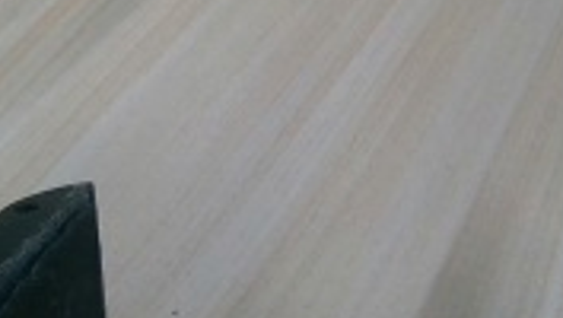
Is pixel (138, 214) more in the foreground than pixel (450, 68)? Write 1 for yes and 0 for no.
1

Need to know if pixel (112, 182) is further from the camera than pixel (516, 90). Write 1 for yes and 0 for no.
0

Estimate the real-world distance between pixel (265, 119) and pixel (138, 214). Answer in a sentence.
The 3D distance between pixel (265, 119) and pixel (138, 214) comes to 3.7cm.

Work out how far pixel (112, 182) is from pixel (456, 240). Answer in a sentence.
The direct distance between pixel (112, 182) and pixel (456, 240) works out to 7.4cm.

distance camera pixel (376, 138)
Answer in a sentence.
The estimated depth of pixel (376, 138) from the camera is 15.9cm.

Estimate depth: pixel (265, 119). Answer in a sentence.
The camera is separated from pixel (265, 119) by 15.9cm.

